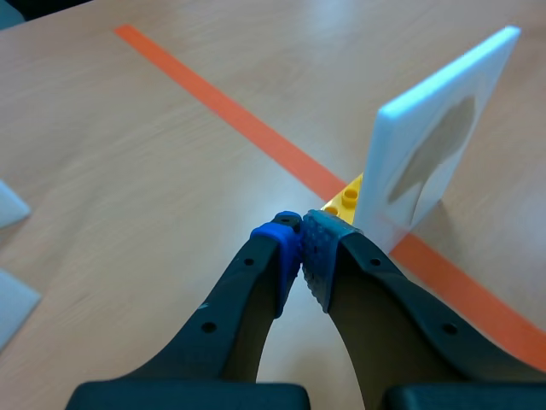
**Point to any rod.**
not visible

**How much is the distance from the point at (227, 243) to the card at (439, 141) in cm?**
11.8

